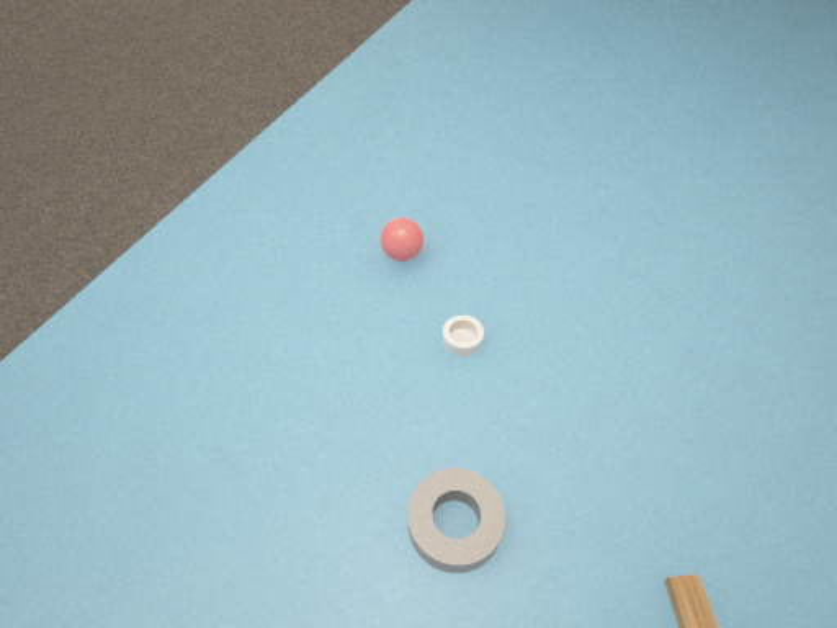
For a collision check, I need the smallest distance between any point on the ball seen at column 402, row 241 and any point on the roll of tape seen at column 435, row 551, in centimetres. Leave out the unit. 20.1
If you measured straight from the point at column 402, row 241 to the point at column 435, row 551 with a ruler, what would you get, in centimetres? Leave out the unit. 26.0
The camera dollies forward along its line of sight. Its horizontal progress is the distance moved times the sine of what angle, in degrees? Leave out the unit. 38
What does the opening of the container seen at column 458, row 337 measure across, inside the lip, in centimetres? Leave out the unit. 2.3
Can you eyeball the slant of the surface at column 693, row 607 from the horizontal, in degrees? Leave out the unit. 0
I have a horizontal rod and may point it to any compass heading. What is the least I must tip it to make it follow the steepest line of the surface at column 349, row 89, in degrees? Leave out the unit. 0
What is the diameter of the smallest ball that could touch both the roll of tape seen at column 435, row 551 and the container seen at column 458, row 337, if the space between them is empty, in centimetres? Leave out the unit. 10.3
